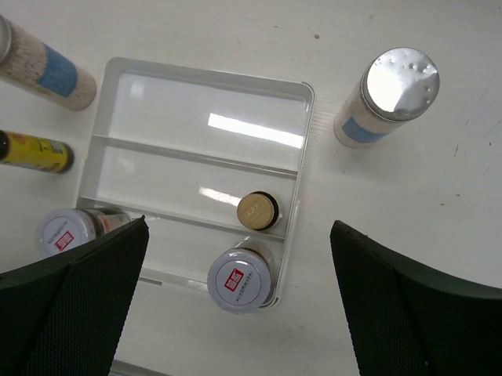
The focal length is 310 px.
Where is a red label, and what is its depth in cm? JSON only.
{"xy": [236, 276], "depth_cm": 29.4}
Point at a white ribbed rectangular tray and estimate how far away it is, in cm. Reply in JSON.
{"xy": [187, 140], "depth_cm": 40.3}
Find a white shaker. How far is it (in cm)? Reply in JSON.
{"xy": [398, 86], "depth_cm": 24.3}
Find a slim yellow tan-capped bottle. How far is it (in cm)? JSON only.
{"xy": [21, 150], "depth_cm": 33.8}
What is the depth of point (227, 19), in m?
0.407
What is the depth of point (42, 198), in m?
0.425
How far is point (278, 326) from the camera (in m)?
0.393
